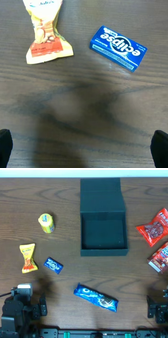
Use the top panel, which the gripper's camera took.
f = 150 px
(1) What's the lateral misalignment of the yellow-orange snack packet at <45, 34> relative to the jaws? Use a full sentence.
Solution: The arm's lateral step to align the jaws with the yellow-orange snack packet at <45, 34> is 4.8 cm left.
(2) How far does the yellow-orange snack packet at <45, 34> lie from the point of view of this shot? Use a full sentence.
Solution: Along the camera's viewing axis, the yellow-orange snack packet at <45, 34> is 21.0 cm out.
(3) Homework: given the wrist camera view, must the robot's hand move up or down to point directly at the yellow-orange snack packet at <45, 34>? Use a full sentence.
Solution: Pointing the TCP at the yellow-orange snack packet at <45, 34> means moving it in the image up.
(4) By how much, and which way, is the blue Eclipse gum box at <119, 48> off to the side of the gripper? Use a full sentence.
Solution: With respect to the gripper tips, the lateral displacement of the blue Eclipse gum box at <119, 48> is 5.5 cm right.
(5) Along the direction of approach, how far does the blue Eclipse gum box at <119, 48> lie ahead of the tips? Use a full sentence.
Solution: To be level with the blue Eclipse gum box at <119, 48>, the gripper must still advance 14.4 cm.
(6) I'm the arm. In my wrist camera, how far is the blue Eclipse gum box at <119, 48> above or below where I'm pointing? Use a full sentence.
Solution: To bring the jaws onto the blue Eclipse gum box at <119, 48> vertically in the wrist view, the gripper should travel 2.4 cm up.
